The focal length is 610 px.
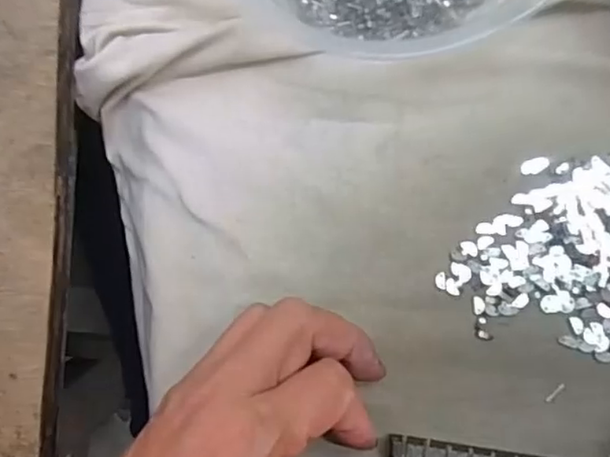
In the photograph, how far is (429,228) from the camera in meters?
0.24

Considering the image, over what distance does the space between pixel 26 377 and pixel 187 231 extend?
8.7 centimetres

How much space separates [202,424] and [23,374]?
0.281 ft

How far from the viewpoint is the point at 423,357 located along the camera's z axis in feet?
0.80

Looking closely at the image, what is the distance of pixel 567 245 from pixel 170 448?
0.529 feet

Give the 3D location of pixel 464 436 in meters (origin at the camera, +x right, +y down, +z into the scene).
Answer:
(0.059, 0.080, 0.238)

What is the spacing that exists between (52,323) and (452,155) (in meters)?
0.17

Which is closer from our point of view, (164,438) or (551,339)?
(164,438)

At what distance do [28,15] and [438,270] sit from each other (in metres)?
0.19

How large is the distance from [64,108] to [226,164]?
0.07m

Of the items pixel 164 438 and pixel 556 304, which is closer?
pixel 164 438

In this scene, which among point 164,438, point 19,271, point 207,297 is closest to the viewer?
point 164,438

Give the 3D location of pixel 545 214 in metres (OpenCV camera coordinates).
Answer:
(0.088, -0.005, 0.240)

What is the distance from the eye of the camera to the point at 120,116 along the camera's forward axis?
267 mm

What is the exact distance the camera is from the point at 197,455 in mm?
187

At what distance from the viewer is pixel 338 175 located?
0.25 m

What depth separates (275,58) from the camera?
10.10 inches

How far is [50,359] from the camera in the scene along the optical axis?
22.9 cm

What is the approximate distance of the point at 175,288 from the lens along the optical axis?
0.841 feet

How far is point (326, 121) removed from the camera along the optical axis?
25.0 centimetres

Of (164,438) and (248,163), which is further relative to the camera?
(248,163)

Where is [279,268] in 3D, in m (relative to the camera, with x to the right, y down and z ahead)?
(-0.012, 0.017, 0.244)

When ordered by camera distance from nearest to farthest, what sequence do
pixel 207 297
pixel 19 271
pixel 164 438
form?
pixel 164 438, pixel 19 271, pixel 207 297
